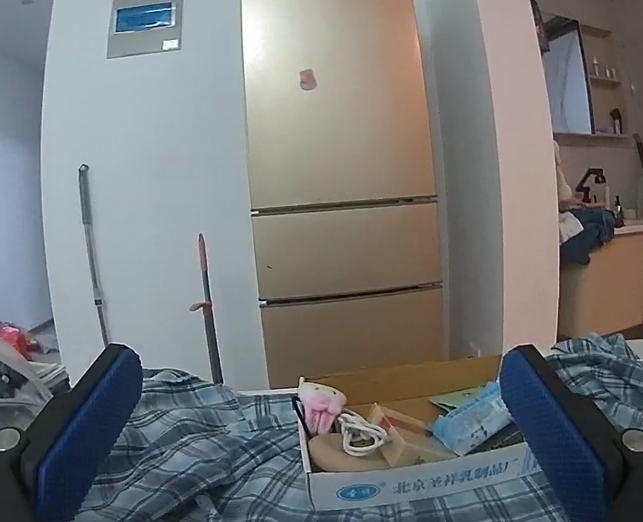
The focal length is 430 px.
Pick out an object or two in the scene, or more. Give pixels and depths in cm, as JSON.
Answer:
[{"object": "blue tissue packet", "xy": [470, 422], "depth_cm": 31.7}, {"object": "cardboard box", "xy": [414, 482], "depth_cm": 28.9}, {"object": "pink plush toy", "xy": [323, 404], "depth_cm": 37.4}]

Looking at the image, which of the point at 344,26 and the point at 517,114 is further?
the point at 517,114

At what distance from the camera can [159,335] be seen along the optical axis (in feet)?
5.388

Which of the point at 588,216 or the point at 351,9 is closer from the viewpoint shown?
the point at 351,9

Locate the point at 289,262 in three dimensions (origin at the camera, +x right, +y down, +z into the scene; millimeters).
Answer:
(-84, 4, 1156)

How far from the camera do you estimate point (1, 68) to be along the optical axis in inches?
96.79

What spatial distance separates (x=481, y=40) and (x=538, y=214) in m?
0.620

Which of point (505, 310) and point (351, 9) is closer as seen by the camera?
point (351, 9)

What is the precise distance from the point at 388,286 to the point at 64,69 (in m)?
1.572

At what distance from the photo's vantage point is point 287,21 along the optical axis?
107.6 centimetres

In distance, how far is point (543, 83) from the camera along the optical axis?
1.255 m

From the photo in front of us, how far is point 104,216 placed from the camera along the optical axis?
5.129ft

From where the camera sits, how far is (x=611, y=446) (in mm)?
69

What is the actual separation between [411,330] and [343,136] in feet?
1.889

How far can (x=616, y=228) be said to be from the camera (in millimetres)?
1313

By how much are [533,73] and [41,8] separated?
114.84 inches

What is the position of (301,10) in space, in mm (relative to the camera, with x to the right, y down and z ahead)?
(-59, -707, 1076)

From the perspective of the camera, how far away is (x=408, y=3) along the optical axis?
110.8cm
